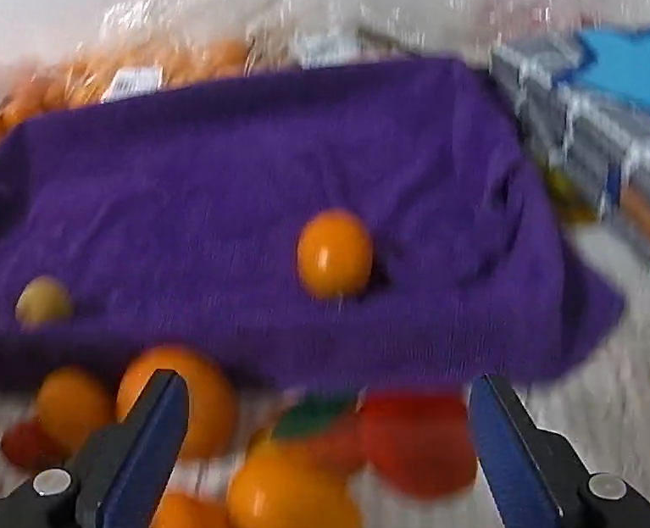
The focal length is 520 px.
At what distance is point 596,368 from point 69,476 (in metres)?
0.18

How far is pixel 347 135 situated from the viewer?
31.0 centimetres

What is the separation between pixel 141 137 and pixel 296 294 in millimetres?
190

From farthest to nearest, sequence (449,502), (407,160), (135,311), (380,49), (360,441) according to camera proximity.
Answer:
(380,49), (407,160), (135,311), (360,441), (449,502)

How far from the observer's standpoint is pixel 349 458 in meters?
0.18

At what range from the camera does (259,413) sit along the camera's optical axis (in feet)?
0.63

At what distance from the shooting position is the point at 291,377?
0.19 m

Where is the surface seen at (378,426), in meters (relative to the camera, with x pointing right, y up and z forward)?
(0.019, -0.059, 0.183)

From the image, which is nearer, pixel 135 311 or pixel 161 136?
pixel 135 311

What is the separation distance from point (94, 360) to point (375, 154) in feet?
0.61

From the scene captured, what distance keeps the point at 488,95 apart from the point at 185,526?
252 millimetres

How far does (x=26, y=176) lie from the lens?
0.33m

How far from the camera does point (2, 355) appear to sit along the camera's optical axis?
19.5 cm

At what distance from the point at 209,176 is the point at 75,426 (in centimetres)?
17.5

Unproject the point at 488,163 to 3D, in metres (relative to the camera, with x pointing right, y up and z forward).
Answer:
(0.075, 0.046, 0.228)

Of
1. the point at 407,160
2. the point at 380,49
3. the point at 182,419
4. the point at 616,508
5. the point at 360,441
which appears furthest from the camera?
the point at 380,49

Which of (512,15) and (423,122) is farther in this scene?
(512,15)

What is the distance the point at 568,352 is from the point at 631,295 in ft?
0.17

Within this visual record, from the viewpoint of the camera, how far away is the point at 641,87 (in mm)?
245

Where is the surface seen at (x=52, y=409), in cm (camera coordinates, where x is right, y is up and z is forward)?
(-10.4, -5.6, 17.5)

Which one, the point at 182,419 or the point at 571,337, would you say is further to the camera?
the point at 571,337

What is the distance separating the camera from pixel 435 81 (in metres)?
0.30

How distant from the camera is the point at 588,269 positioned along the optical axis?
8.22 inches
